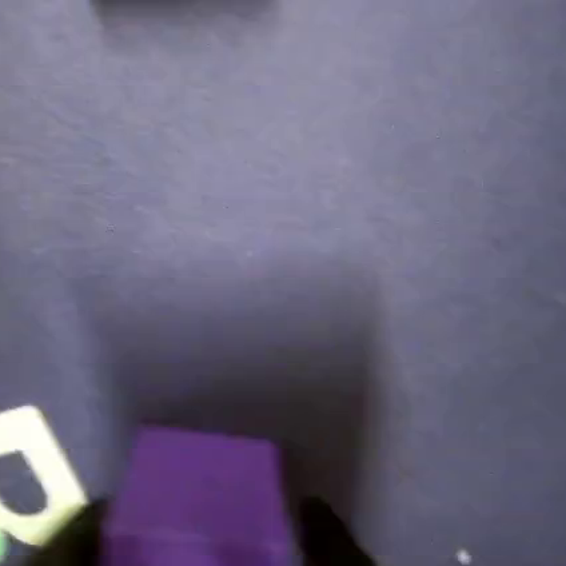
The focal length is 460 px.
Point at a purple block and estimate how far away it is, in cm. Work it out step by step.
Pixel: (198, 537)
Edges: (106, 532), (291, 546)
Apparent size = sqrt((291 - 106)^2 + (546 - 532)^2) = 186 px
Real size: about 2.3 cm
Depth = focal length * real size / apparent size = 460 * 2.3 / 186 = 5.7 cm
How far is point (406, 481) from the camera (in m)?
0.09
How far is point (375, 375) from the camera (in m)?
0.08
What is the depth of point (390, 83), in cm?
6.1
